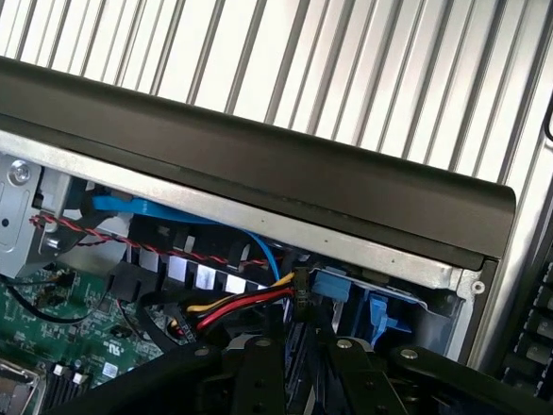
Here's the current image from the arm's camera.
Between the point at (213,379) and the blue rails near (343,290), the one closer to the camera is the point at (213,379).
In this photo, of the point at (116,334) and the point at (202,210), the one closer to the camera is the point at (202,210).
The distance separating the point at (460,253) and the blue rails near (343,290) is roughly 5.0 centimetres.
The depth of the point at (286,227) is 16.0 centimetres.
The image puts the point at (282,100) at a depth of 34.4 centimetres.
The range from the camera to the point at (496,211) is 14.7 centimetres.
The camera sees the point at (460,253) at a depth of 14.9 centimetres.
The segment joining the point at (286,227) and the point at (116,334) has a length of 24.5 centimetres.
